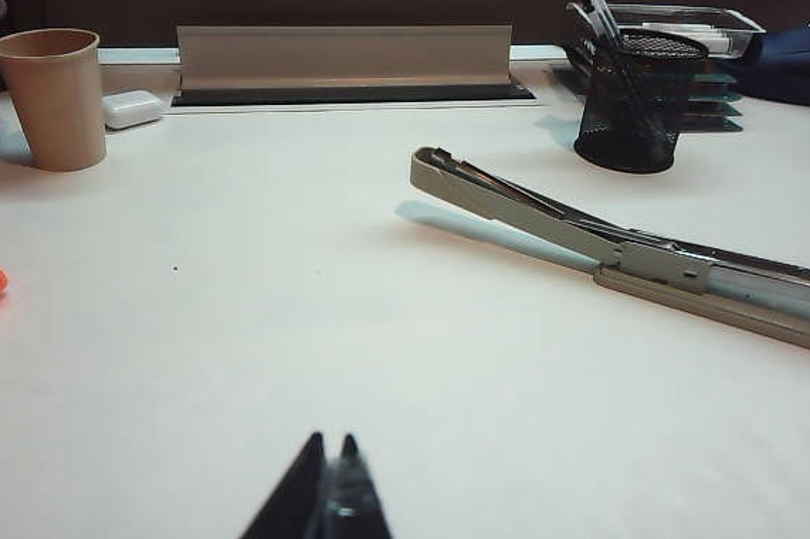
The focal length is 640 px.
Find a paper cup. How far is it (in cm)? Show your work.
Position in the image: (53, 97)
Edges: (43, 30), (54, 170)
Size in the image = sqrt((54 - 43)^2 + (170 - 30)^2) = 140 px
True size: about 11.2 cm
Depth = focal length * true size / size in the image = 640 * 11.2 / 140 = 51.2 cm
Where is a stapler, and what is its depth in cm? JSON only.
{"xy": [637, 257], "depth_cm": 38.4}
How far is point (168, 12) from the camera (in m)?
0.71
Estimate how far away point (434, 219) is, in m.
0.46
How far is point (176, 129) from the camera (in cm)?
58.4
